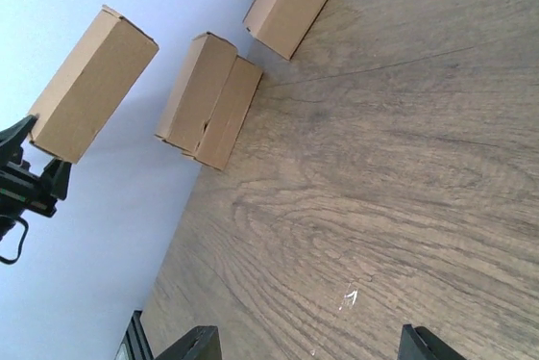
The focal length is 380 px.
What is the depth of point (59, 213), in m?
0.677
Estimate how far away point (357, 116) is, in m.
0.381
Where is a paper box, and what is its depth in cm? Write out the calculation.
Location: (210, 58)
Endpoints: (174, 144), (219, 38)
Size in the image = √((219 - 174)² + (144 - 38)²) = 115 px
Real size ≈ 17.8 cm
Depth = focal length × real size / size in the image = 380 × 17.8 / 115 = 58.8 cm
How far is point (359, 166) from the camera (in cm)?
35.3
